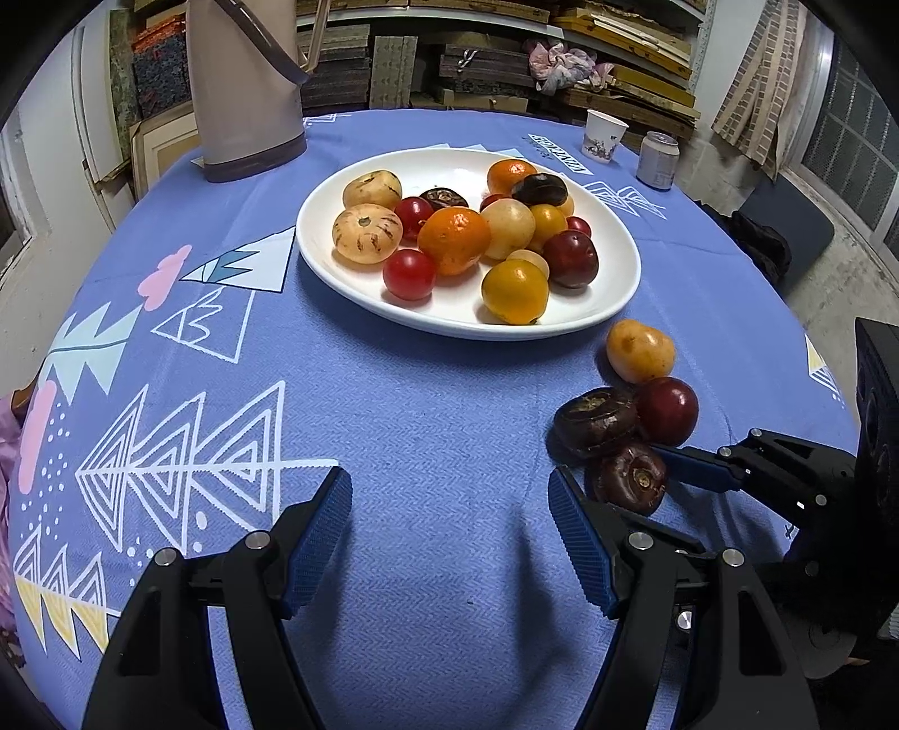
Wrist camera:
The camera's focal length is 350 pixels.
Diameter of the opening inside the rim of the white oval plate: 0.24 m
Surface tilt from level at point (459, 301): 2°
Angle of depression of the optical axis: 54°
